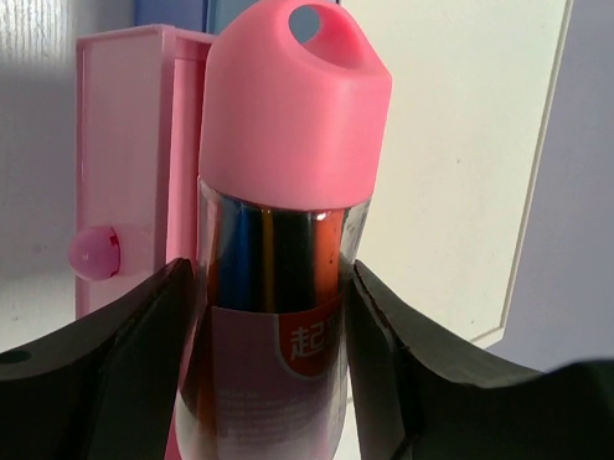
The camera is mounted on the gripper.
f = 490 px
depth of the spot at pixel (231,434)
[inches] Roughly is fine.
5 in
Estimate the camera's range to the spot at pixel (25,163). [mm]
247 mm
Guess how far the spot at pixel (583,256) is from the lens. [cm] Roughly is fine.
46 cm
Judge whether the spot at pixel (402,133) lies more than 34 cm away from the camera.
no
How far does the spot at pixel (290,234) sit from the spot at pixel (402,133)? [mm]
99 mm
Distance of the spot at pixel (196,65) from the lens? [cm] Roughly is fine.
14 cm
